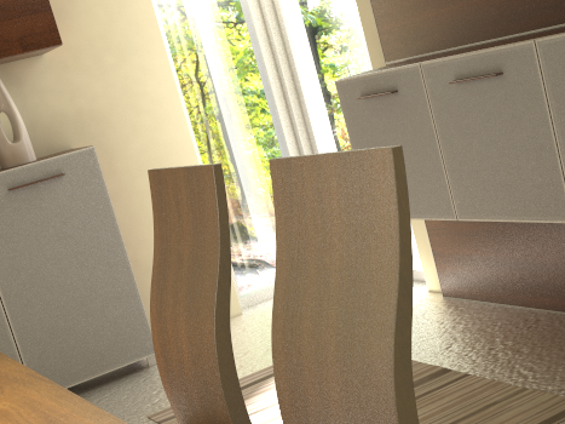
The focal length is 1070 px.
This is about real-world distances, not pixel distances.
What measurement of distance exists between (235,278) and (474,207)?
82.4 inches

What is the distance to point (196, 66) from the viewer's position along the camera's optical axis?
5.45 metres

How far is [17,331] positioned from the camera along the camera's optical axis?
461 cm

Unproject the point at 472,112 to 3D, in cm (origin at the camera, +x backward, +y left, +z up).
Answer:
(-352, -63, 33)

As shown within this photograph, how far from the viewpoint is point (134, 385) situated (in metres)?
4.63

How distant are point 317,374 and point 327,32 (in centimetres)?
375

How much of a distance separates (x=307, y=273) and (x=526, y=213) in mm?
1917

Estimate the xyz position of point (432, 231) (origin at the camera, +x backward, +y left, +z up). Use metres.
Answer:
(-4.59, -0.65, -0.09)

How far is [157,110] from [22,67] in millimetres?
653

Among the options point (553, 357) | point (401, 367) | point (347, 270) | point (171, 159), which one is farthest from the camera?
point (171, 159)

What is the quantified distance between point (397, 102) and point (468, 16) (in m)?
0.42

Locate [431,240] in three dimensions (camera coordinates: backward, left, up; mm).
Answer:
(-4625, -646, -123)

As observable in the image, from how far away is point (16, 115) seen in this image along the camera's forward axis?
186 inches

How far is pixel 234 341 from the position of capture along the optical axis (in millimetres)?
4933

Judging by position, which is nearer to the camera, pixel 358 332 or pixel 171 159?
pixel 358 332

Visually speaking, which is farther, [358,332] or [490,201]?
[490,201]

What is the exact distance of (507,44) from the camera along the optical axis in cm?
330

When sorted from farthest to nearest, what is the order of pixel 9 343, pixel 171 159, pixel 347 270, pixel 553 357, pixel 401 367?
pixel 171 159, pixel 9 343, pixel 553 357, pixel 347 270, pixel 401 367

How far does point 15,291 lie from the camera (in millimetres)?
4603

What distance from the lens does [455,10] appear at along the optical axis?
4.01 m

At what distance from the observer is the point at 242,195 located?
5558 millimetres

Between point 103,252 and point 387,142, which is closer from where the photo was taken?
point 387,142

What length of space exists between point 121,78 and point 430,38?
1636 millimetres
